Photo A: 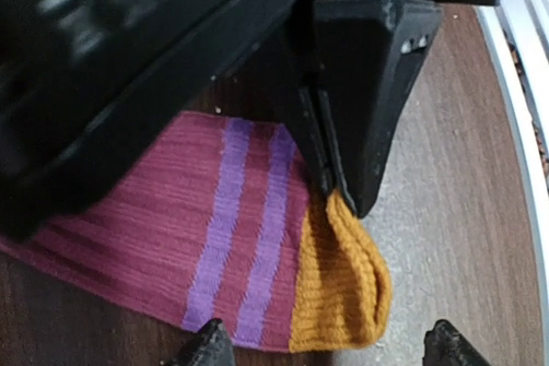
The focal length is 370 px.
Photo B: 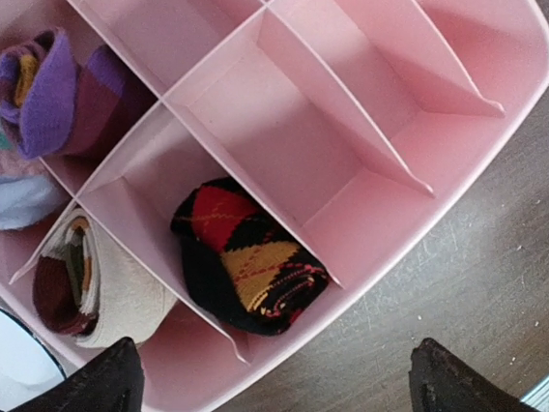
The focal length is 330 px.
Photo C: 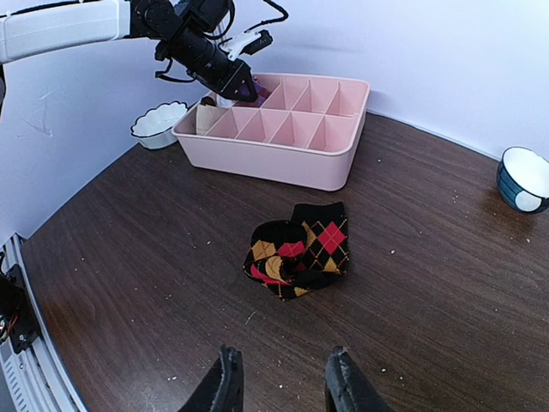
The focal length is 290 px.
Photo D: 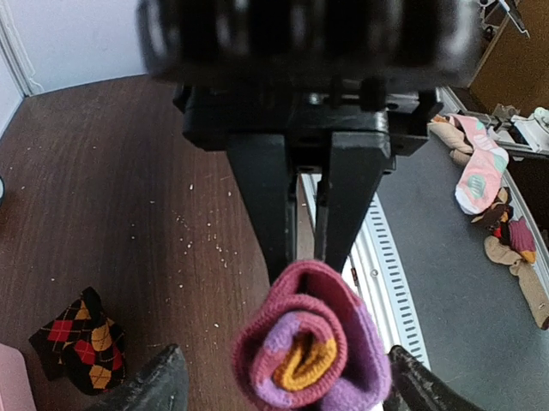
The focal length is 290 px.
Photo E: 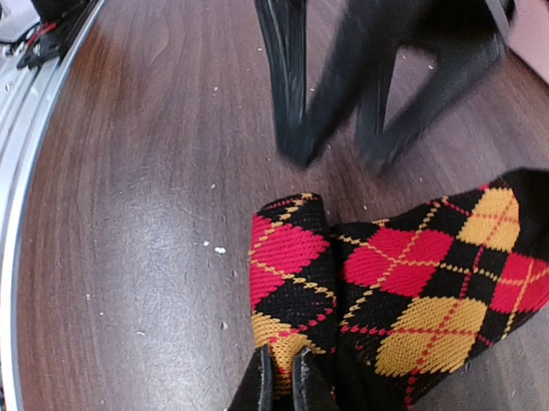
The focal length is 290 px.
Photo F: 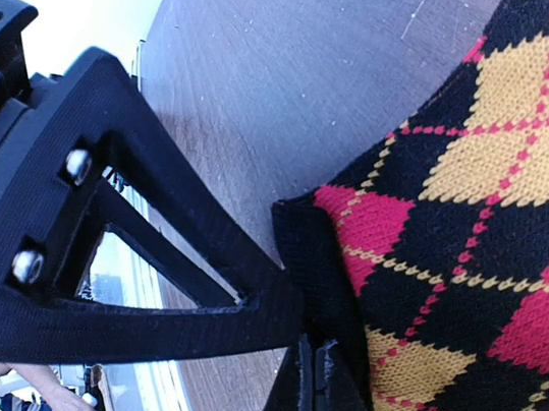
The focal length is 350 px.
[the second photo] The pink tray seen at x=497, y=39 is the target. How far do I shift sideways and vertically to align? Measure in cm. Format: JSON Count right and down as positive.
{"right_cm": 13.5, "down_cm": -11.0}

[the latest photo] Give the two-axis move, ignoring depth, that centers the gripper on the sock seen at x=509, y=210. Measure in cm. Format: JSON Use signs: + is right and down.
{"right_cm": 3.7, "down_cm": -5.5}

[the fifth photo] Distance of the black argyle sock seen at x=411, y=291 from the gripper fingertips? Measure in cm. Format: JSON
{"estimate_cm": 5.5}

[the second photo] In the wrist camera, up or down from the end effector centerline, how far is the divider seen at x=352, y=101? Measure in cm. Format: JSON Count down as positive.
{"down_cm": -6.8}

